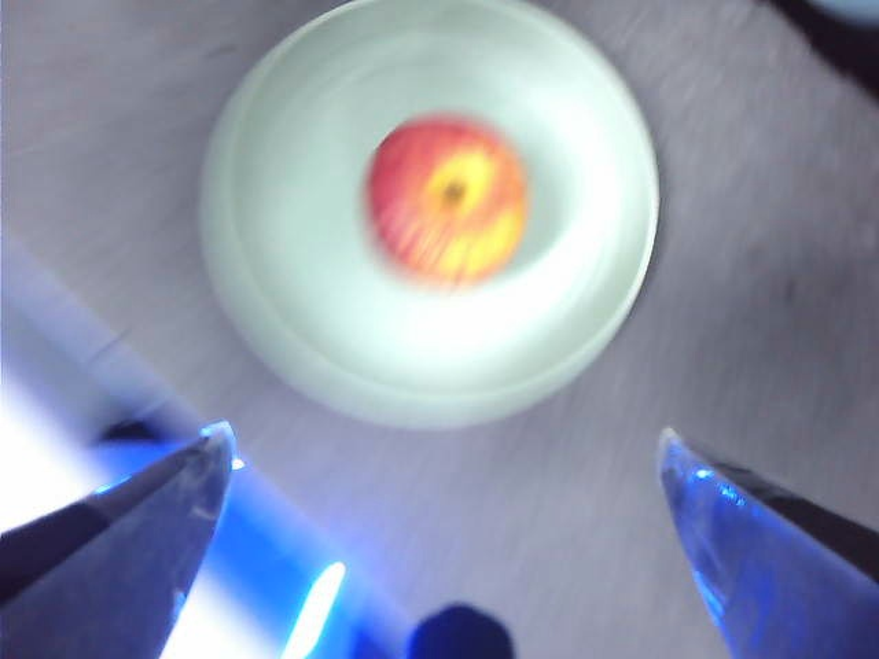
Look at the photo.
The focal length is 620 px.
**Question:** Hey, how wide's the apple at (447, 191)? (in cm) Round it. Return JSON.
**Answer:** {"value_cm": 7}

